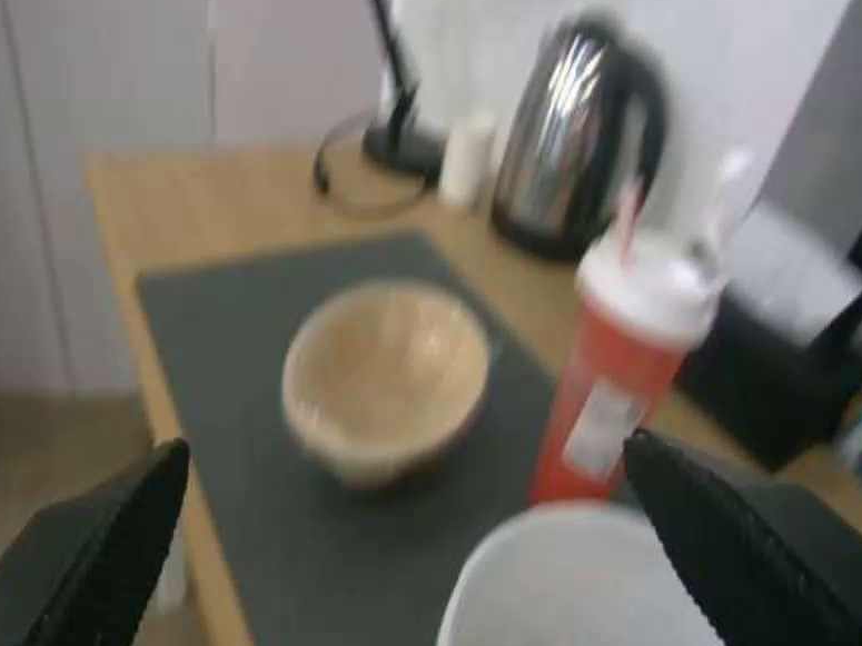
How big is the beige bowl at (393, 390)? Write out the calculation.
True size ≈ 15.9 cm
Edge pixels: (338, 294), (432, 456)
Size in pixels = sqrt((432 - 338)^2 + (456 - 294)^2) = 187 px
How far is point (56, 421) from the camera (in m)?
1.507
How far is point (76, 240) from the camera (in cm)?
136.8
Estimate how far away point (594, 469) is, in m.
0.413
